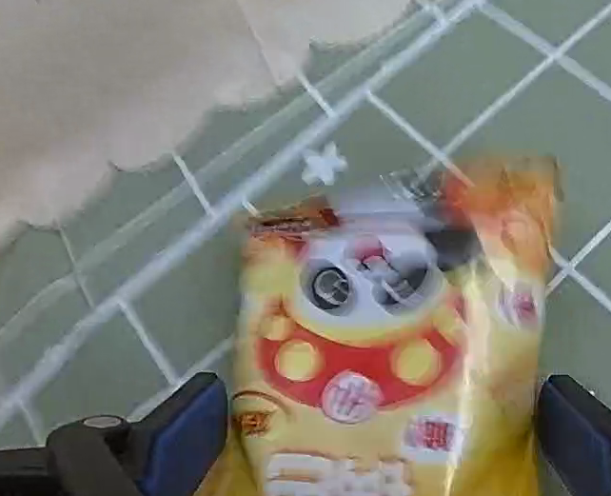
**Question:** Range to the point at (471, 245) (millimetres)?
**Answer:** 131 millimetres

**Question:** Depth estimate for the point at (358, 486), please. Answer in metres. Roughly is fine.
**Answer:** 0.12 metres

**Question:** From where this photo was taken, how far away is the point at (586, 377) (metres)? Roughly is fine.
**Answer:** 0.16 metres

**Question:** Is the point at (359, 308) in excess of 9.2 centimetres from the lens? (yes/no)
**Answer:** Yes

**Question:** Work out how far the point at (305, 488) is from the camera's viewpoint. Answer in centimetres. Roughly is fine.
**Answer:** 12 centimetres

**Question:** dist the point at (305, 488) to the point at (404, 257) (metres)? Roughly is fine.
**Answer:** 0.05 metres

